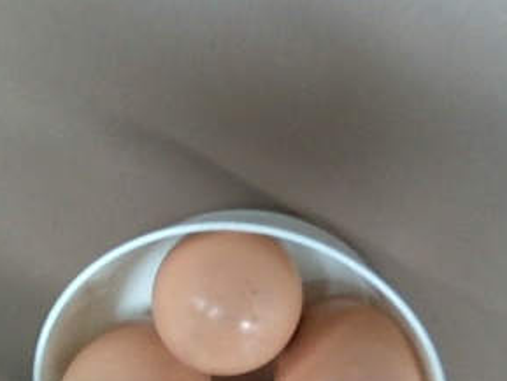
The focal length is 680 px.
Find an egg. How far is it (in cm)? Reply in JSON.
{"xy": [228, 295], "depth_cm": 17.2}
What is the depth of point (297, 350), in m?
0.189
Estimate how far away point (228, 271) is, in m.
0.173
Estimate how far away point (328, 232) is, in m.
0.214
